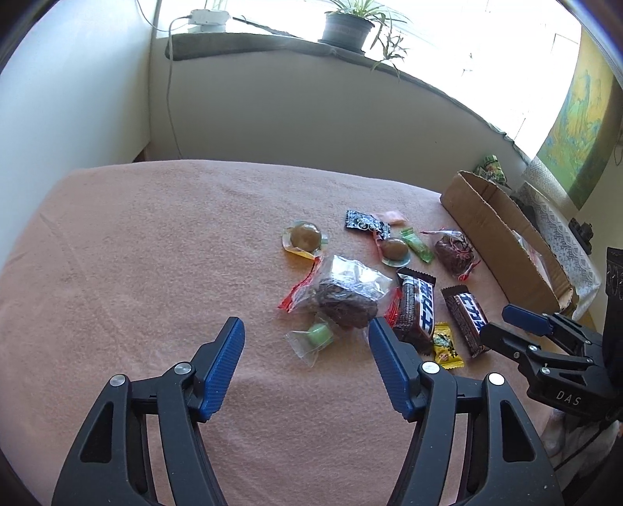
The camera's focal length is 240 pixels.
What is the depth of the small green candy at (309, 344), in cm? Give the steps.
Real span ≈ 2.8 cm
Edge pixels: (294, 352), (333, 332)
Span in pixels = sqrt((333 - 294)^2 + (352 - 332)^2) = 44 px
Depth = focal length * real span / span in pixels = 240 * 2.8 / 44 = 15.3 cm
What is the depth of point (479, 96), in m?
0.563
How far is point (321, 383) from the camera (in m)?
0.136
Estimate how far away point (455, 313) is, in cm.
19.1
